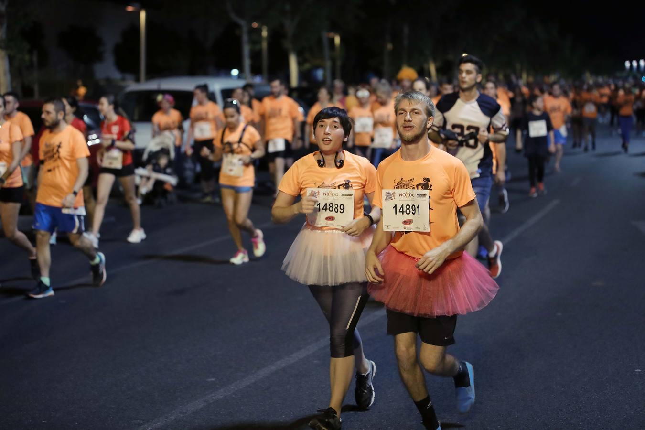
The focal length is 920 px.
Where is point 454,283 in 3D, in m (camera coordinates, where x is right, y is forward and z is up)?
(0.68, 4.75, -0.35)

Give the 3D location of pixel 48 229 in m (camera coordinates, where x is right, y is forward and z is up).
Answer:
(-2.59, 8.70, -0.13)

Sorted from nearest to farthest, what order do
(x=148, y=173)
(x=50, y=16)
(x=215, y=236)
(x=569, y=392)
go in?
1. (x=569, y=392)
2. (x=215, y=236)
3. (x=148, y=173)
4. (x=50, y=16)

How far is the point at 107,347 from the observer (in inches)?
274

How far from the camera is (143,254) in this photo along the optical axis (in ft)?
36.5

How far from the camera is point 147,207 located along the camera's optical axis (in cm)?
1564

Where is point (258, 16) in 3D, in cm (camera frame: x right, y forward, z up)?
(-337, 4825, 1042)

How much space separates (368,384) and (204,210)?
389 inches

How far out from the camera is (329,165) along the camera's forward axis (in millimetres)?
5328

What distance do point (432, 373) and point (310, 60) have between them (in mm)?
65099

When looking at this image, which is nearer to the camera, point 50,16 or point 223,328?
point 223,328

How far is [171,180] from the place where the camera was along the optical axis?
1555 cm

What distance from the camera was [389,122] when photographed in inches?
582

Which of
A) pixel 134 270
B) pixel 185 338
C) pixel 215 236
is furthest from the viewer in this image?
pixel 215 236

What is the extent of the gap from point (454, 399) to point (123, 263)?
581 cm

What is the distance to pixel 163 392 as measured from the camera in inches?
231

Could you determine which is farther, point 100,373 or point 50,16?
point 50,16

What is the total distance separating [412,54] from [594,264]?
213 ft

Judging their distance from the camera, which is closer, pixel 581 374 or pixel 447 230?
pixel 447 230

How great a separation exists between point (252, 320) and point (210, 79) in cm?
1231

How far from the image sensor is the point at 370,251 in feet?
16.0

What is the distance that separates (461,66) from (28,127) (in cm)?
506

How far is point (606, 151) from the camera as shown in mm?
26953
